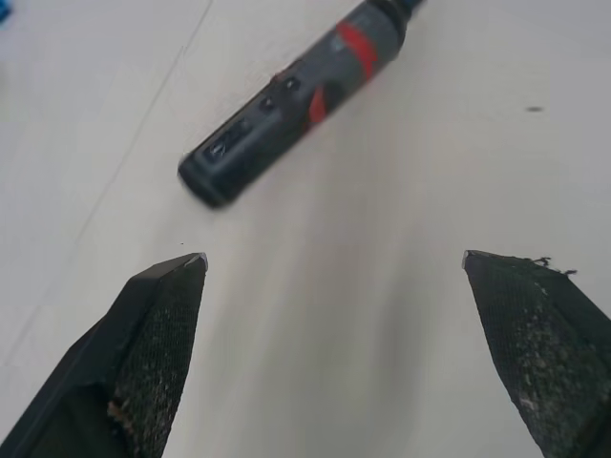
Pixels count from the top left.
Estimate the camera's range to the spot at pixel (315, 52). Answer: About 203 mm.
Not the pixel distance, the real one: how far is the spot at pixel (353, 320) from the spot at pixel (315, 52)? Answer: They're about 143 mm apart.
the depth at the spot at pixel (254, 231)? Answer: Looks like 211 mm.
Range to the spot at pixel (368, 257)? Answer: I'd say 192 mm.
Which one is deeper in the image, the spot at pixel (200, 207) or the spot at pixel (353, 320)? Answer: The spot at pixel (200, 207) sits farther back.
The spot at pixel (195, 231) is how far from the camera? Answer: I'd estimate 220 mm.
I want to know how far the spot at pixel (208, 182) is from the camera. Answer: Roughly 200 mm.
